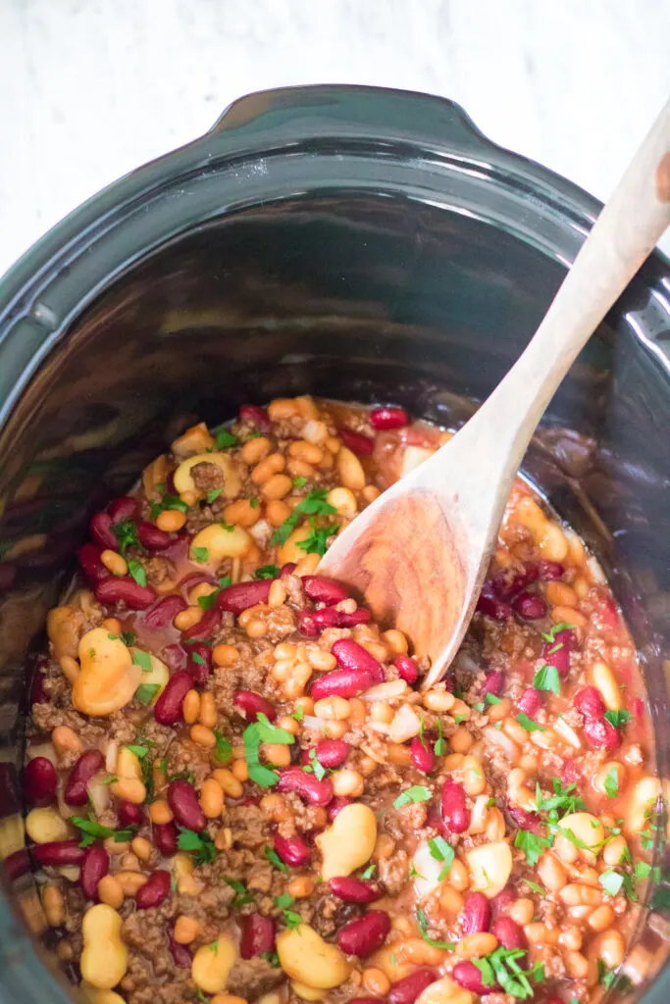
* **the red kidney bean at (341, 683) z distance from camera:** 42.5 centimeters
* **distance from the chopped parsley garnish at (304, 509) to the red kidney bean at (341, 683):** 6.4 centimeters
* **greater camera distance (the spot at (450, 20), the spot at (21, 408)):** the spot at (450, 20)
* **the chopped parsley garnish at (304, 509) camera depth:** 46.6 centimeters
* **closer to viewer the spot at (227, 17) vs the diced onion piece at (426, 871):** the diced onion piece at (426, 871)
